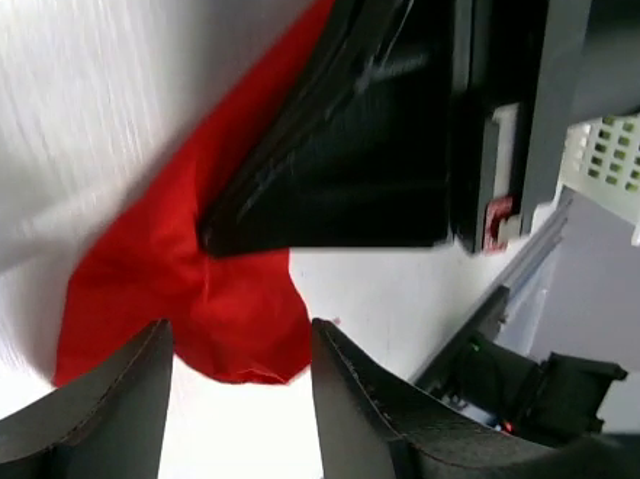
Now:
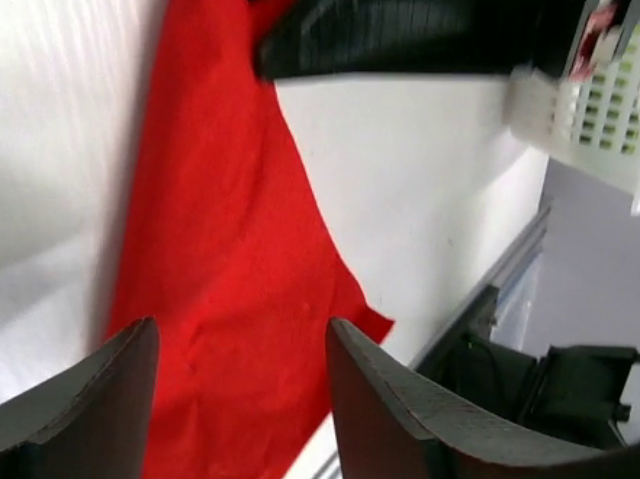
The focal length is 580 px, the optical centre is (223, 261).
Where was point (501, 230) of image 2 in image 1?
hidden
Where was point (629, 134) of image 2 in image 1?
[634, 174]
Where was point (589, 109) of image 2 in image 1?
[598, 147]
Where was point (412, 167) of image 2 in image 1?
hidden
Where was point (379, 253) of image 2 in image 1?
[383, 294]
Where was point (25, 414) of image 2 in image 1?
on the gripper
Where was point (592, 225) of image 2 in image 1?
[611, 221]
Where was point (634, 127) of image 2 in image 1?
out of view
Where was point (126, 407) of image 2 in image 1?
on the gripper
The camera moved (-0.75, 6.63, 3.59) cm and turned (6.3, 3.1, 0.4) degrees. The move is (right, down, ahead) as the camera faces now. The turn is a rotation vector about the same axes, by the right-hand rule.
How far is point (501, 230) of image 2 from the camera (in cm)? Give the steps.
Same point in image 1: hidden, so can't triangulate
Depth by eye ≈ 54.8 cm
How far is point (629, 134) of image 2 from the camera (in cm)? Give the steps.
Same point in image 1: (634, 174)
Lens distortion: too large to triangulate
Depth by eye ≈ 37.8 cm
